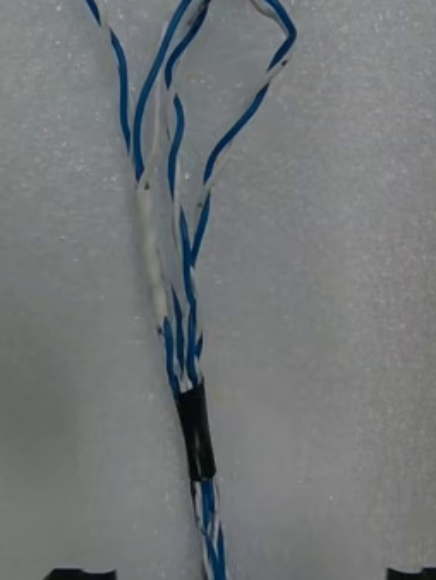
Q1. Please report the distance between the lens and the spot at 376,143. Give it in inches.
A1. Around 4 in.

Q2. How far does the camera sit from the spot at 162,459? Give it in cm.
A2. Somewhere near 13 cm.

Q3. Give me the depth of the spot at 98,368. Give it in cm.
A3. About 12 cm.

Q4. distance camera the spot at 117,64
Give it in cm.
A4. About 10 cm.

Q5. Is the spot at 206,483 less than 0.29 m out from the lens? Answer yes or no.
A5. Yes

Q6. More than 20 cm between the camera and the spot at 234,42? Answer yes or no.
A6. No

